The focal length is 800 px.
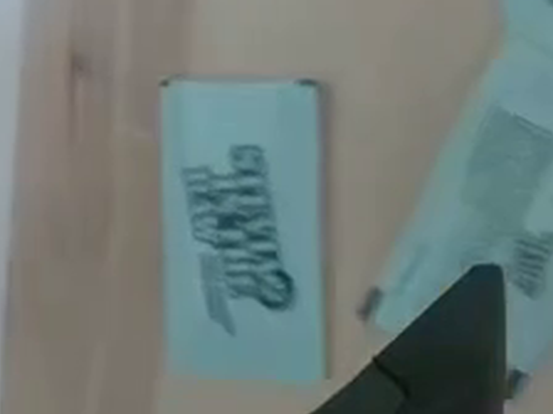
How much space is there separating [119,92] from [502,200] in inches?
3.31

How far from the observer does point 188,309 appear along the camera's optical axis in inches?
7.09

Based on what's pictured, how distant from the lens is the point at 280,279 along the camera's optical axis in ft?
0.56

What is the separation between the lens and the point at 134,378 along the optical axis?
0.19 m

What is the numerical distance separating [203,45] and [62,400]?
0.09 meters

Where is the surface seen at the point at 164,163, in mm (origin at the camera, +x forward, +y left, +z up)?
(178, 22, 9)

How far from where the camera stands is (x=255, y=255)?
17.2 centimetres

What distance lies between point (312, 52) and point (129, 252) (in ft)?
0.20

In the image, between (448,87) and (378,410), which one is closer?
(378,410)

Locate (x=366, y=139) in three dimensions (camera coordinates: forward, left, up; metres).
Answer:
(0.159, -0.018, 0.013)

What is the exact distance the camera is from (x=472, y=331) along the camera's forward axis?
81 mm

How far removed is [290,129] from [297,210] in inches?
0.65

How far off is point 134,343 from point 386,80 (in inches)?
3.15

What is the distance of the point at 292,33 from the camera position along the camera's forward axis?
16.2 centimetres

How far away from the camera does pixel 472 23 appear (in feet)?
0.48

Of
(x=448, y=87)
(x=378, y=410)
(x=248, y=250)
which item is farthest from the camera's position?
(x=248, y=250)

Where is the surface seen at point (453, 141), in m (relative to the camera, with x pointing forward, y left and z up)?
(0.151, -0.034, 0.012)

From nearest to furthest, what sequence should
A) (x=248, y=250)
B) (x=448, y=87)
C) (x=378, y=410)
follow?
(x=378, y=410) < (x=448, y=87) < (x=248, y=250)

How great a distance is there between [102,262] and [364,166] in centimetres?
6.3

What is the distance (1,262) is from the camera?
19.9 cm

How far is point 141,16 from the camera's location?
0.18 metres

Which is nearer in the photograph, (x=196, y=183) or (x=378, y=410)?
(x=378, y=410)

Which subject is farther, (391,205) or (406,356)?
(391,205)
